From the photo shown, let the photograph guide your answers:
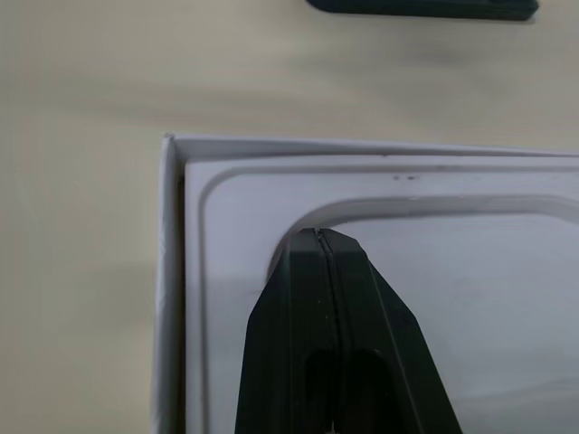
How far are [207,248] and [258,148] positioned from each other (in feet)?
0.109

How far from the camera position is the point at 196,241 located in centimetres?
9.2

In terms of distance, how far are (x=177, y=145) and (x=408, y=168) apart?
0.071 metres

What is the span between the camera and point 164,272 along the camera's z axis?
3.27 inches

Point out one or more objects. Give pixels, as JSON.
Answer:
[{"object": "white recessed insert", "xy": [435, 299]}]

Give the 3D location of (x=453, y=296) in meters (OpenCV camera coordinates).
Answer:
(0.050, 0.024, 0.105)

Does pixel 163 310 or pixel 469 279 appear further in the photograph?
pixel 469 279

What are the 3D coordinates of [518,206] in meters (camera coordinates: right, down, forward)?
(0.080, -0.003, 0.121)

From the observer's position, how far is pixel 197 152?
10.2 cm

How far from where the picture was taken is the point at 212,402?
0.075 meters

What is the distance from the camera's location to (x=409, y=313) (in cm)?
6.5

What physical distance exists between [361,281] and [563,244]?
9.5cm

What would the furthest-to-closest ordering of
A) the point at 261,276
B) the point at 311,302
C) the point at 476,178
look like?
the point at 476,178 > the point at 261,276 > the point at 311,302

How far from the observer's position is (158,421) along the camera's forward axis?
0.070 meters

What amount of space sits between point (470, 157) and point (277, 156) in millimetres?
64

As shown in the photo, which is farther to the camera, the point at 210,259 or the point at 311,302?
the point at 210,259

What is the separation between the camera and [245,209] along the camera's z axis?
100 mm

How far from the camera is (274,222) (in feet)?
0.327
